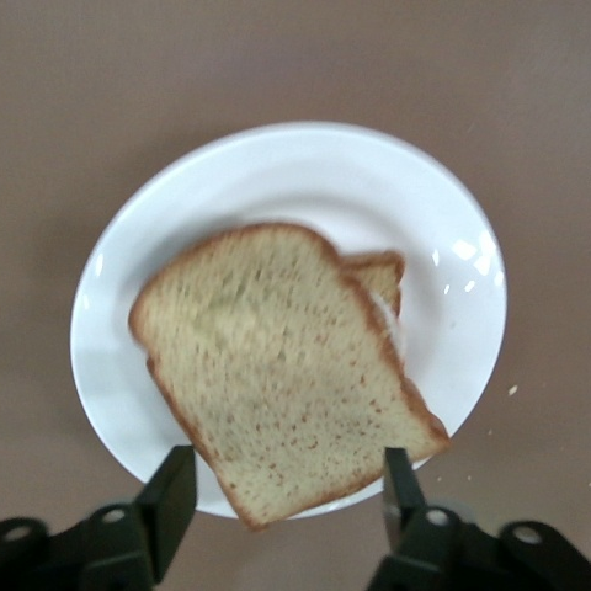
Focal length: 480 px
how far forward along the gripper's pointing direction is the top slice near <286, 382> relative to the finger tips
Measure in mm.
59 mm

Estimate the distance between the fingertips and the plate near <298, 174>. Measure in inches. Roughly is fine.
5 in

